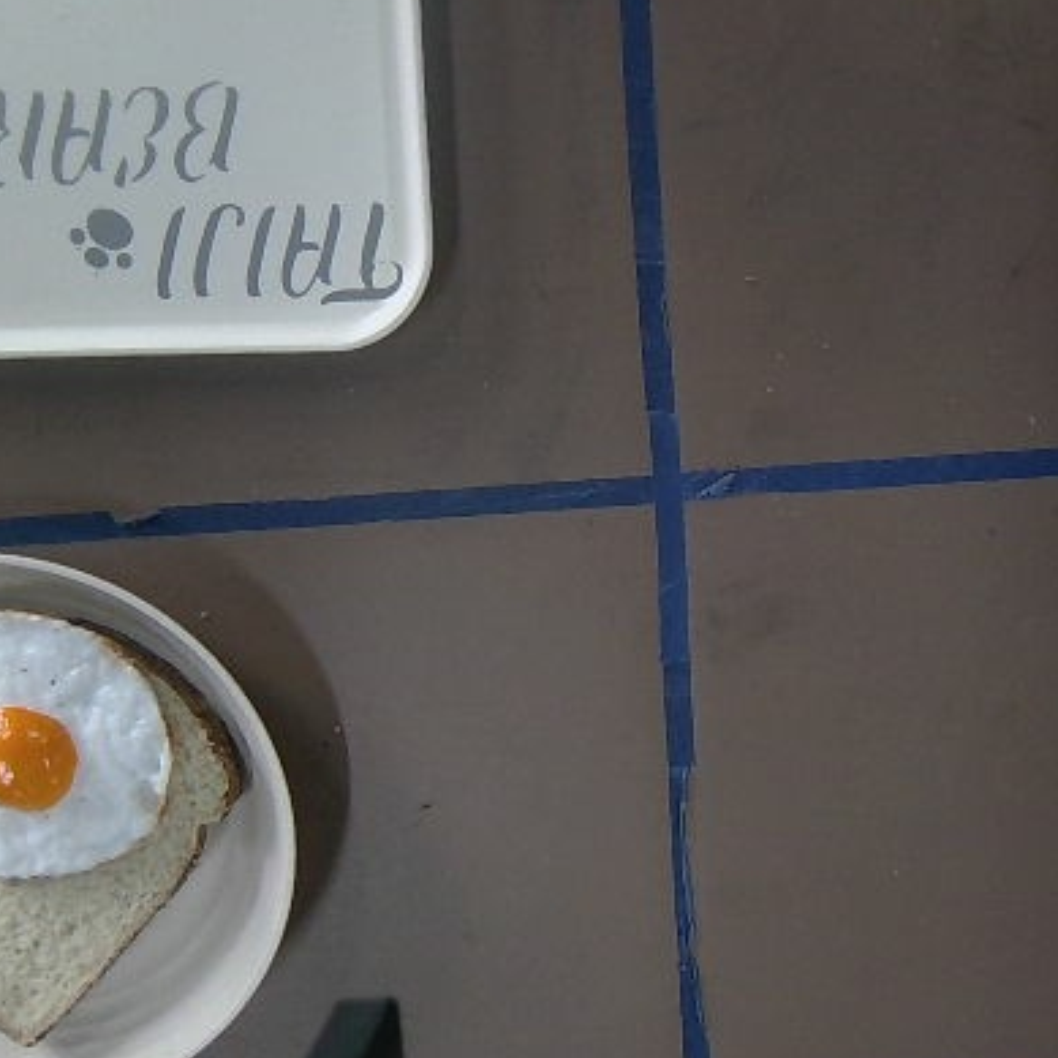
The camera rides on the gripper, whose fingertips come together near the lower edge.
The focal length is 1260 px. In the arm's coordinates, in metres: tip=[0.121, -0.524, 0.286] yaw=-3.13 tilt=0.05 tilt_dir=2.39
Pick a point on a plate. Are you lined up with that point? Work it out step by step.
Plate: at (186, 975)
Going straight down, the gripper lands at: (691, 626)
Gap right in the picture ≈ -0.184 m
Gap up in the picture ≈ -0.123 m
Picture right, in the arm's axes = (cos(yaw), sin(yaw)) = (cos(-3.13), sin(-3.13)) = (-1.000, -0.012)
Picture up, in the arm's axes = (-sin(yaw), cos(yaw)) = (0.012, -1.000)
Move = gap right × picture right + gap up × picture up = -0.184 × (-1.000, -0.012) + (-0.123) × (0.012, -1.000) = (0.183, 0.125) m
Goal = tip + move = (0.121, -0.524) + (0.183, 0.125) = (0.304, -0.399) m
Distance to move = √(0.183² + 0.125²) = 0.222 m
Lined up (within 0.02 m)? 0.222 ≥ 0.02, so no
